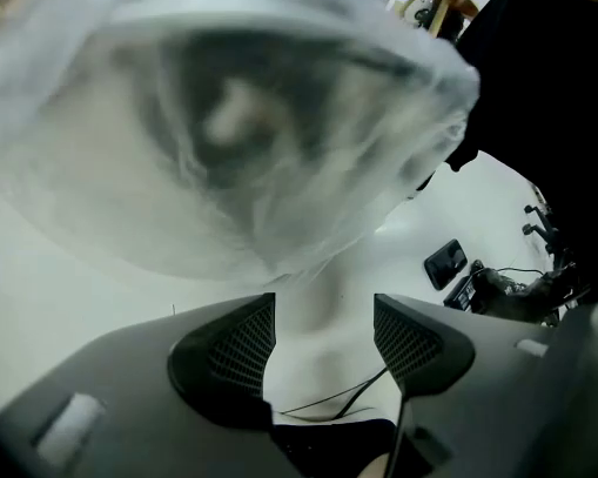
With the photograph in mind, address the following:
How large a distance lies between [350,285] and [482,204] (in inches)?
25.76

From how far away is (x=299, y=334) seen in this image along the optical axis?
292 mm

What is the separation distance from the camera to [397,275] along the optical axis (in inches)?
13.73

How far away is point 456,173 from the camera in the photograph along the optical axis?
0.491 metres

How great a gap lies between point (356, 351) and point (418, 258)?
249mm

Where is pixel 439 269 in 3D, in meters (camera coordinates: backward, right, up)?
(-0.359, 0.341, -0.087)

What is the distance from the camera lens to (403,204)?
1.326 feet

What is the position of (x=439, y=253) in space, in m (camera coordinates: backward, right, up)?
(-0.373, 0.356, -0.048)

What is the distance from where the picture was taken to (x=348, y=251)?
34.9 cm

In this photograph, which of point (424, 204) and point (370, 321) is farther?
point (424, 204)

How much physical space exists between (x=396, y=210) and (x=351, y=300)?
24.5 centimetres

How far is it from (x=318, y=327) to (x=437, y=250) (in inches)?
13.80

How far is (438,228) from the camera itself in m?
0.401

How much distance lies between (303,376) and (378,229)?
32.7cm

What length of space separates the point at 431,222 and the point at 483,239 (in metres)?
0.266

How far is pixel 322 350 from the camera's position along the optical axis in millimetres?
290

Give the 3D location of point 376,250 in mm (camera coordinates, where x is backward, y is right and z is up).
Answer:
(-358, 164, -28)

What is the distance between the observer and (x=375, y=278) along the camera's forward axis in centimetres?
34.0

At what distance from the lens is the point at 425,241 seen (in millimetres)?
383
